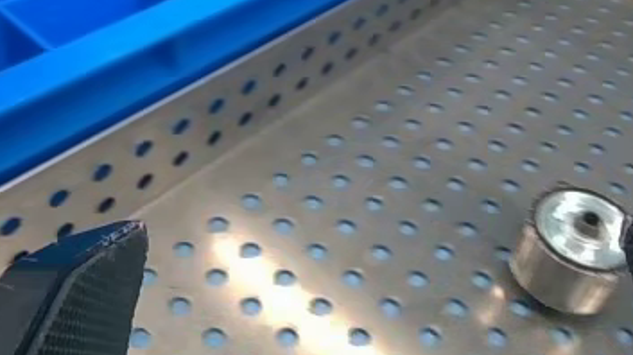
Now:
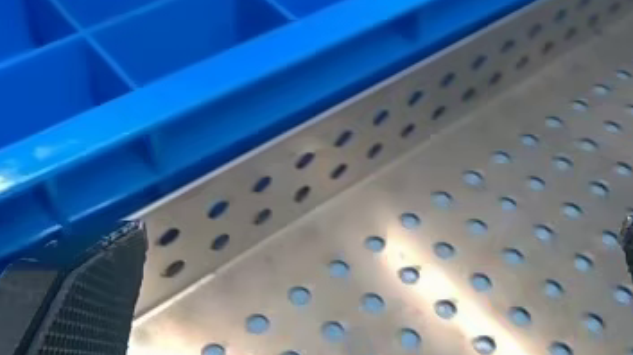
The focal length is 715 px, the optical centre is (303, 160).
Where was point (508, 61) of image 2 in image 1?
[284, 84]
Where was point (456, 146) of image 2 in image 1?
[237, 169]
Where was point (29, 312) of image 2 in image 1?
on the gripper
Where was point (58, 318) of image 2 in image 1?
on the gripper
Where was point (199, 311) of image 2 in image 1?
out of view
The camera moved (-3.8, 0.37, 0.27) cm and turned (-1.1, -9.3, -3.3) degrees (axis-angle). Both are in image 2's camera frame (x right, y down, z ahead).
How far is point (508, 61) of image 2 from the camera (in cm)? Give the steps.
In image 1: (284, 84)
Lens distortion: small
With the camera's turn undone = (284, 84) rotated by (1.1, 9.3, 3.3) degrees = (406, 72)
Shift in x = 406 − 508 = -102 px
Pixels from centre = 406 − 303 = 103 px
Depth = (focal length × move right − pixels from centre × move ahead) ÷ shift = (715 × (-3.8) − 103 × 0.27) ÷ (-102) = (-2717 − 27.81) ÷ (-102) = -2744.81 ÷ (-102) = 26.9 cm
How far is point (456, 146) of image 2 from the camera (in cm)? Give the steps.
In image 1: (237, 169)
Lens distortion: small
With the camera's turn undone = (237, 169) rotated by (1.1, 9.3, 3.3) degrees = (353, 155)
Shift in x = 353 − 456 = -103 px
Pixels from centre = 353 − 303 = 50 px
Depth = (focal length × move right − pixels from centre × move ahead) ÷ shift = (715 × (-3.8) − 50 × 0.27) ÷ (-103) = (-2717 − 13.5) ÷ (-103) = -2730.5 ÷ (-103) = 26.5 cm
